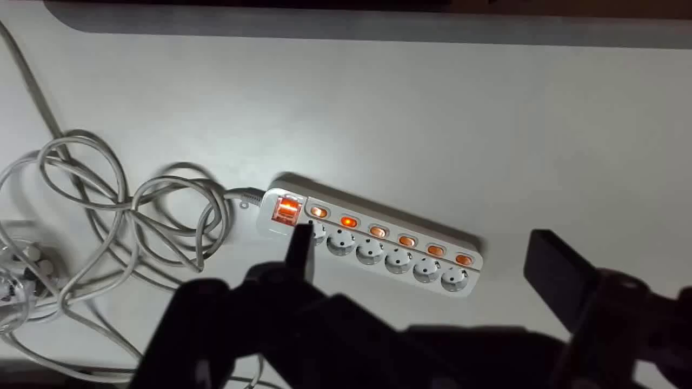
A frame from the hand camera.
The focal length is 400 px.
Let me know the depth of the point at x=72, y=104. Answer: 509 millimeters.
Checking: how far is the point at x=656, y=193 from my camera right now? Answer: 560 millimeters.
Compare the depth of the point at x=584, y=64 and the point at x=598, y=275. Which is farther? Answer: The point at x=584, y=64.
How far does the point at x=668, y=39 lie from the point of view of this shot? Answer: 490 millimeters.
